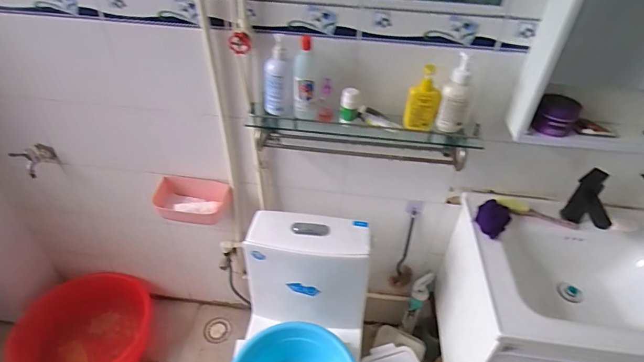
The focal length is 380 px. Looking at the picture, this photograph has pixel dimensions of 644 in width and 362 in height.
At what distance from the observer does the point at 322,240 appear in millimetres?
1122

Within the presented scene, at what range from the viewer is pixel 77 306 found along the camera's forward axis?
5.351 ft

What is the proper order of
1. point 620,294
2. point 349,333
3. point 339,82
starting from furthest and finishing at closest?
point 349,333 > point 620,294 > point 339,82

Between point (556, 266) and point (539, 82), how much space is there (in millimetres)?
576

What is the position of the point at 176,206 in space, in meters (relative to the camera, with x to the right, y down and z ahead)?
(-0.456, 0.080, 1.195)

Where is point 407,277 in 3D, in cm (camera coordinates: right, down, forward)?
(32.9, 37.1, 145.9)

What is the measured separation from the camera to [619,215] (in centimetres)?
111.0

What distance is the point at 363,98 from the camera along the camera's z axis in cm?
97.5

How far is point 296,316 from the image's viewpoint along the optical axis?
1288 mm

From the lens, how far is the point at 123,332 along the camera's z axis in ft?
5.488

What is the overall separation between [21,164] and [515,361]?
5.034 feet

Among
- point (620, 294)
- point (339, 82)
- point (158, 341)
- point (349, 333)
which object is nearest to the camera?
point (339, 82)

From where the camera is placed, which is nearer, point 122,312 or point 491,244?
point 491,244

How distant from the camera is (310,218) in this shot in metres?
1.159

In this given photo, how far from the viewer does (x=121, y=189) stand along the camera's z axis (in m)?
1.396

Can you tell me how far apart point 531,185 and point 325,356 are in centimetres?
79.8

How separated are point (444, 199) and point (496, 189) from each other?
0.523ft

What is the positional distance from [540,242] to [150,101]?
122.5 centimetres

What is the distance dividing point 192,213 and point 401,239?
727 mm

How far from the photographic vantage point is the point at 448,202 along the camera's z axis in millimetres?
1251

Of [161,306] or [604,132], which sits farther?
[161,306]

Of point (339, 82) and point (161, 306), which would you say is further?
point (161, 306)

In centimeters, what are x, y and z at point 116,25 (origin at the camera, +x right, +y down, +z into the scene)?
(-50.8, -38.3, 94.0)
